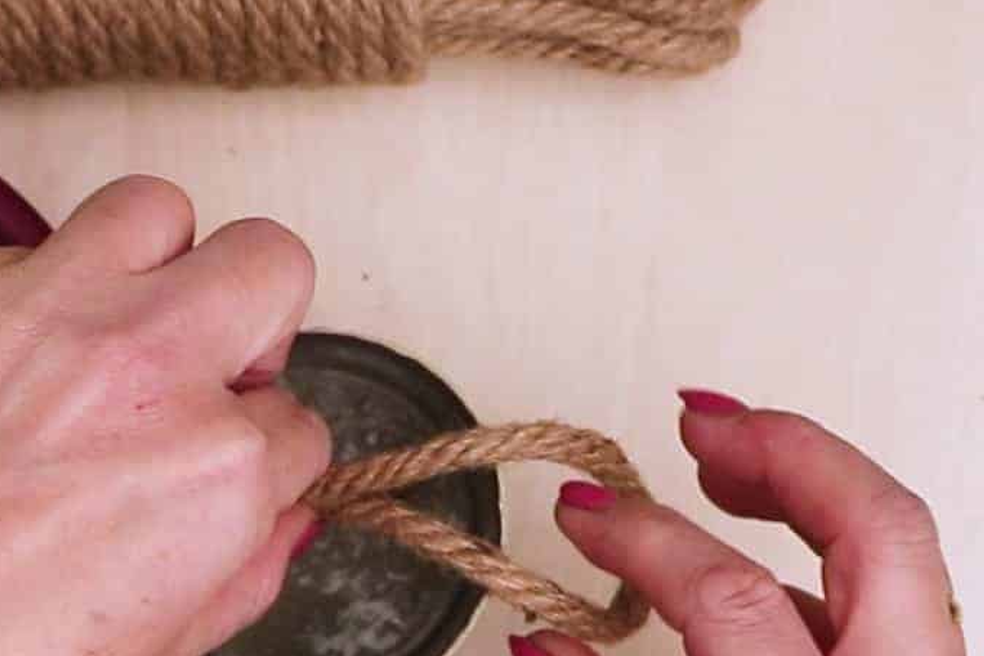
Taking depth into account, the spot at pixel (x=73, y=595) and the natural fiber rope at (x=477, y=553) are 92 mm apart.
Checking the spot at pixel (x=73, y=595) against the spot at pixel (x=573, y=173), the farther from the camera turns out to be the spot at pixel (x=573, y=173).
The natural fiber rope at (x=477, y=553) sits 496 mm from the camera.
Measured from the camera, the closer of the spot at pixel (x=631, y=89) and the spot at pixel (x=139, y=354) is the spot at pixel (x=139, y=354).
